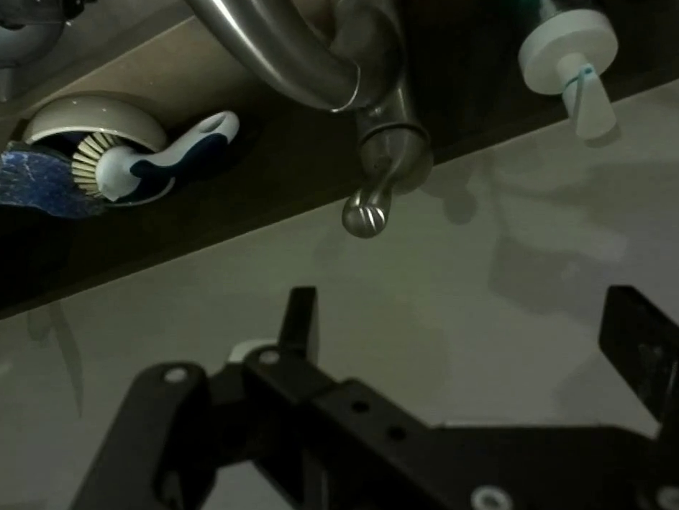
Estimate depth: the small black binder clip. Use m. Not in the image.
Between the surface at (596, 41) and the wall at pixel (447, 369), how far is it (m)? About 0.240 metres.
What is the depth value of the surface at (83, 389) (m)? About 0.567 metres.
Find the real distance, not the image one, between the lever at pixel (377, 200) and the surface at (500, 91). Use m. About 0.210 metres.
